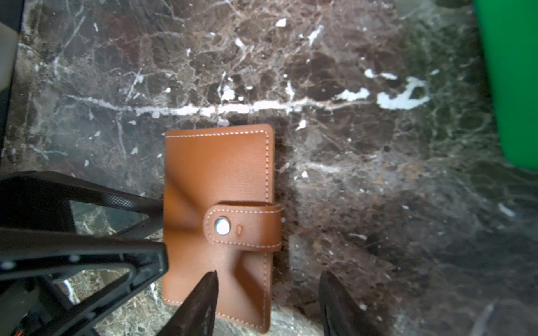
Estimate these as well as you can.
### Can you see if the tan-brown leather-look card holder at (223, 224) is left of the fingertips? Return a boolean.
true

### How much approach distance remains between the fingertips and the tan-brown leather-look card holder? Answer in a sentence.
Looking down the gripper's axis, the fingertips are behind the tan-brown leather-look card holder by 0.7 inches.

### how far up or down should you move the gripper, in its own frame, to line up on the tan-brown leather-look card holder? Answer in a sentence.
Measured in the wrist cam image, the tan-brown leather-look card holder's vertical distance from the end effector's aim line is 0.8 inches up.

